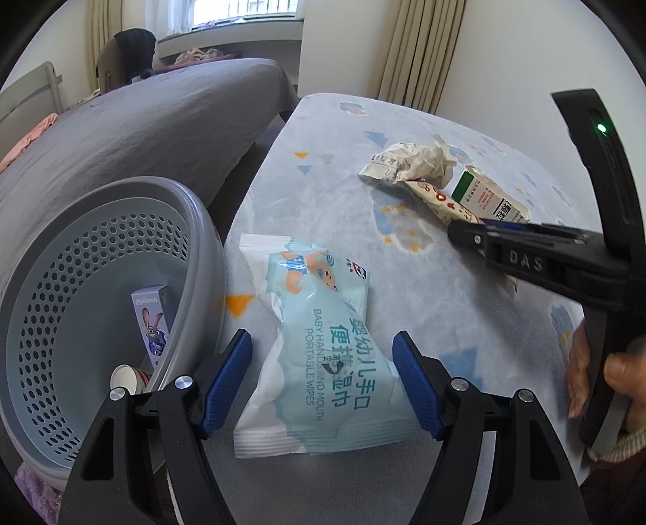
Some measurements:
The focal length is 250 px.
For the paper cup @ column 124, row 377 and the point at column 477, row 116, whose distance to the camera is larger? point at column 477, row 116
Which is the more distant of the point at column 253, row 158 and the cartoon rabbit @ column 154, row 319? point at column 253, row 158
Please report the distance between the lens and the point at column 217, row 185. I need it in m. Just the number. 0.575
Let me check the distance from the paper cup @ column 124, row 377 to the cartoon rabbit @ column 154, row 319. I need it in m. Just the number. 0.097
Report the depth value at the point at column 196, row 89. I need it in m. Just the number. 0.408
